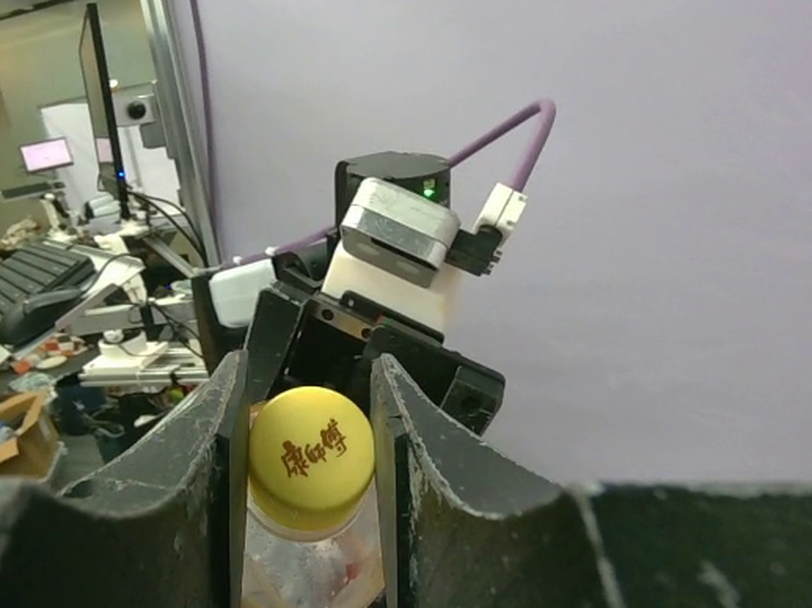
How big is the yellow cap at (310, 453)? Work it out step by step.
Real span ~ 3.1 cm
Endpoints: (310, 387), (310, 530)
Apparent span = 530 - 387 = 143 px
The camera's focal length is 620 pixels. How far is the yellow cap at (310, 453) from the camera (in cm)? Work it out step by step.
Distance from the camera = focal length * real span / apparent span = 620 * 3.1 / 143 = 13.4 cm
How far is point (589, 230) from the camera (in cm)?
70.2
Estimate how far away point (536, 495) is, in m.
0.069
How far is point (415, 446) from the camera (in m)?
0.094
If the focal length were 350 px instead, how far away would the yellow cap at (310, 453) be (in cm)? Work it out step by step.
Distance from the camera = focal length * real span / apparent span = 350 * 3.1 / 143 = 7.6 cm
